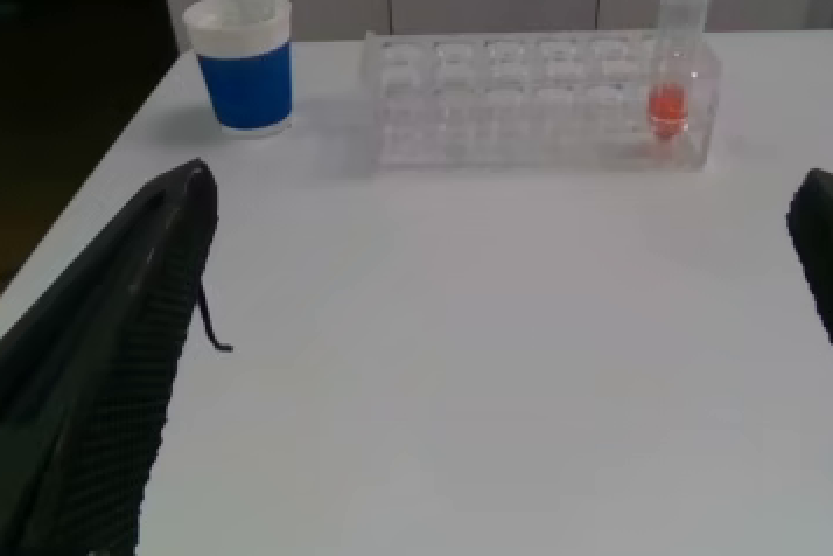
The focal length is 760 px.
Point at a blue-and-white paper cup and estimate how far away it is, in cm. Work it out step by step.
Location: (241, 45)
Edges: (199, 65), (290, 65)
Apparent size = 290 - 199 = 91 px
True size ≈ 6.5 cm
Distance = focal length * true size / apparent size = 760 * 6.5 / 91 = 54.3 cm
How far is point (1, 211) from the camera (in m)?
1.87
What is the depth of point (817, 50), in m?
0.67
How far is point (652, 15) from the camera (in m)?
1.38
